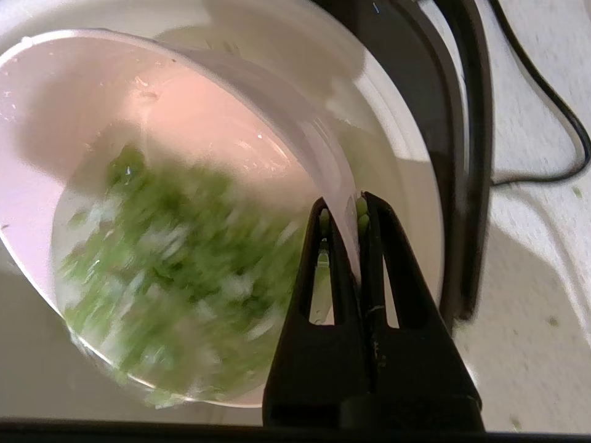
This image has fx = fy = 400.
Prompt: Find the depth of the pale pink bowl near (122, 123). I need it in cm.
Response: ~16.6 centimetres.

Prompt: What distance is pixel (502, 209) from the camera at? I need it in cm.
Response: ~31.3 centimetres.

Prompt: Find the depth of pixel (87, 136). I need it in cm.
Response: ~16.8 centimetres.

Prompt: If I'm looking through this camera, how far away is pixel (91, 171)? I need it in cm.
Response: ~17.2 centimetres.

